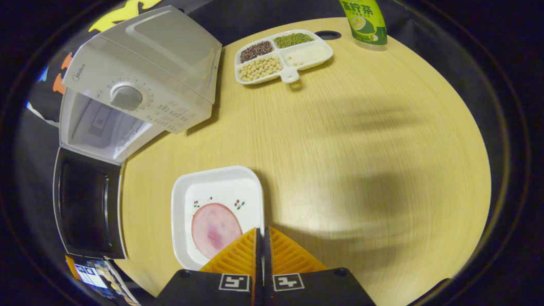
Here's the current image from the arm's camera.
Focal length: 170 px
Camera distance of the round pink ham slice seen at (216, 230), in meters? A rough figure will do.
Approximately 0.16 m.

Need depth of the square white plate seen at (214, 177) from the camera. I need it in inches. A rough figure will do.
Approximately 7 in.

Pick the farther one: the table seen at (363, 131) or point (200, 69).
Point (200, 69).

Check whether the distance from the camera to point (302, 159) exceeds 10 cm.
Yes.

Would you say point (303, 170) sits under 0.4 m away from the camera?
Yes.

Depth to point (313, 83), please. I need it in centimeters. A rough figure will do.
Approximately 19 cm.

